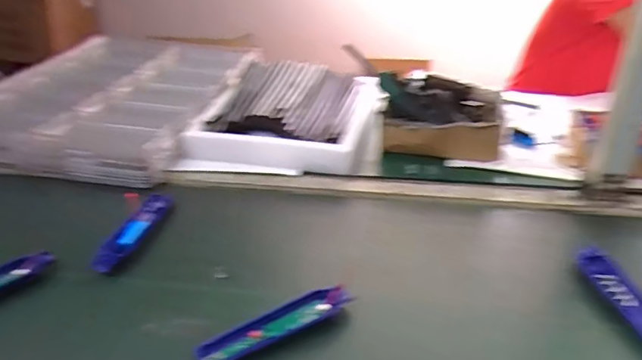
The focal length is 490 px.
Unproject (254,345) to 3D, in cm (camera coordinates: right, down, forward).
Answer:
(-6.6, 16.4, 49.0)

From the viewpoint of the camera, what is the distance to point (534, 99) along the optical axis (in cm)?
98.5

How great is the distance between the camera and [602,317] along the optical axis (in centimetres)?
53.4

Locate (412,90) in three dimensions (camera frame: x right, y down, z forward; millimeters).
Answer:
(160, -157, 864)

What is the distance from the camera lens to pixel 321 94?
1.016 meters

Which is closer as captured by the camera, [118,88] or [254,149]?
[254,149]

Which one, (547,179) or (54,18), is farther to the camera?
(54,18)

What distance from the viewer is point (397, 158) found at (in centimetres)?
85.6

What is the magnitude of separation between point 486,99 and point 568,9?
34.3 cm

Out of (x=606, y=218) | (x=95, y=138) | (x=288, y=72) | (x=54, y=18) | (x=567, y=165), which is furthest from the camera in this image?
(x=54, y=18)

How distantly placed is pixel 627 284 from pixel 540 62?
0.736 meters

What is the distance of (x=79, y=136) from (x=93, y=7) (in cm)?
162.1

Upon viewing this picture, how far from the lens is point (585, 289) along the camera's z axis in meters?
0.562

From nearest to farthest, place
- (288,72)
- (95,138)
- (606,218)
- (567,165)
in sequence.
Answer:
(606,218) → (567,165) → (95,138) → (288,72)

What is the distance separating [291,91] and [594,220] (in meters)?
0.582

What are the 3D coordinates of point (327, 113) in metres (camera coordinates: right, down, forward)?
(0.012, -0.128, 0.951)

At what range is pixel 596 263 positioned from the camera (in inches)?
22.88

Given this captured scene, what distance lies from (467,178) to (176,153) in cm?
47.0

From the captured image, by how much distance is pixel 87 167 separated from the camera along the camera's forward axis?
0.680m

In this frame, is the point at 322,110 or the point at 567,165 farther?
the point at 322,110

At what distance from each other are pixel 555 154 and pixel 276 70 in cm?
55.5

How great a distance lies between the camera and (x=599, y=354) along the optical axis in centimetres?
50.8

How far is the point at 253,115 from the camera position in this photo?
2.771 feet
